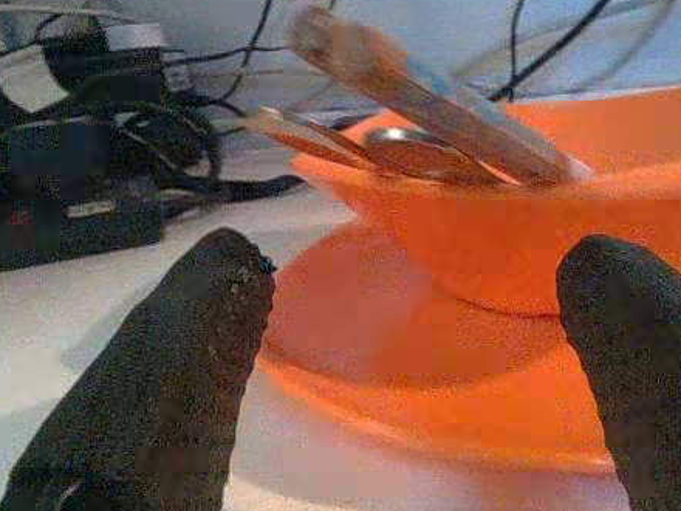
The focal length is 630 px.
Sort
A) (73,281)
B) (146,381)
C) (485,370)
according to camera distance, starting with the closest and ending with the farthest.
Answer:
1. (146,381)
2. (485,370)
3. (73,281)

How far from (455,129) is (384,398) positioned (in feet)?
0.27

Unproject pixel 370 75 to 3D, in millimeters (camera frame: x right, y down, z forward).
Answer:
(5, -32, 110)

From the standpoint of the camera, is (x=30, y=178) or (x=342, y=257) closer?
(x=342, y=257)

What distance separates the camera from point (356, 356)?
203mm

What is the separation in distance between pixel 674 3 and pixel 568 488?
0.49 m

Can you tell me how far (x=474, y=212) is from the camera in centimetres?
16.2

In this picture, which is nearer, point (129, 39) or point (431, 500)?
point (431, 500)

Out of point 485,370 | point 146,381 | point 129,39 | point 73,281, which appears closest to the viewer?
point 146,381

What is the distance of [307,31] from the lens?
0.11 m

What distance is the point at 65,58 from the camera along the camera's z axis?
53.7 centimetres

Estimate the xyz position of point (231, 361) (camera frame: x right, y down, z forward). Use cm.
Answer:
(-1.5, 1.4, 8.6)

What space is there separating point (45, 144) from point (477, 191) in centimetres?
28.4

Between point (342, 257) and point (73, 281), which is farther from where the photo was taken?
point (73, 281)

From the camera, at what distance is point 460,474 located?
15.7cm

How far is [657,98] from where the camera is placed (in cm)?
28.7

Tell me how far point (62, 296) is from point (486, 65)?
0.40 metres

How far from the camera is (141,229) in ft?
1.24

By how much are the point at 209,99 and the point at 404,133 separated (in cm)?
49.1

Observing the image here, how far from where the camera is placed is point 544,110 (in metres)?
0.31

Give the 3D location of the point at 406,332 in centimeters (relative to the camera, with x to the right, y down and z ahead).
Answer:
(2.3, 2.6, 21.7)

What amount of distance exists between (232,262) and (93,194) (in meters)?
0.32

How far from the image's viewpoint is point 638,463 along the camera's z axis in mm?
79
